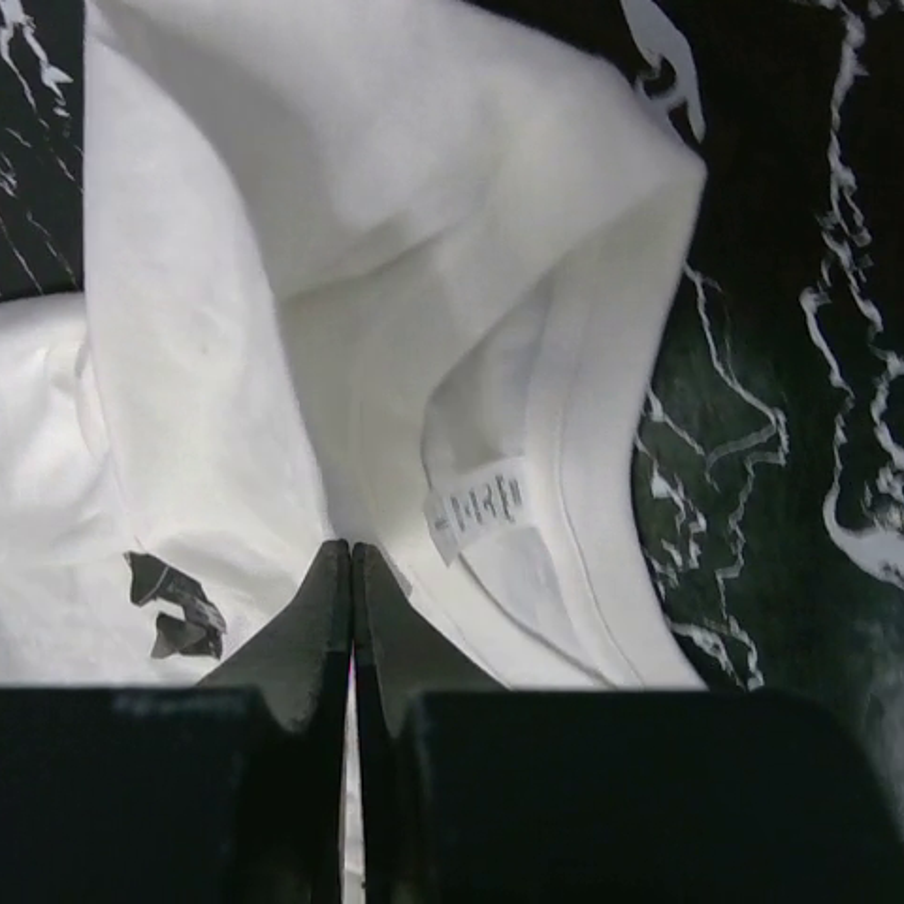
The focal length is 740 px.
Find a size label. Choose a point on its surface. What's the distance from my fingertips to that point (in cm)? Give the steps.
Where the fingertips would meet: pixel (351, 556), depth ≈ 14.9 cm
Size label: pixel (484, 503), depth ≈ 21.2 cm
Ahead = object depth − fingertip depth = 21.2 − 14.9 = 6.3 cm
Right of the fingertips ≈ 3.8 cm
Down from the fingertips ≈ -0.7 cm
Total distance = √(ahead² + right² + down²) = √(6.3² + 3.8² + (-0.7)²) = 7.4 cm
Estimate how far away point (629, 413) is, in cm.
19.1
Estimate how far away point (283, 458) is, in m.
0.244
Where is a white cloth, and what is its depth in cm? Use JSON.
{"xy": [387, 226], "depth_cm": 19.1}
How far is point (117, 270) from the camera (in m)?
0.226
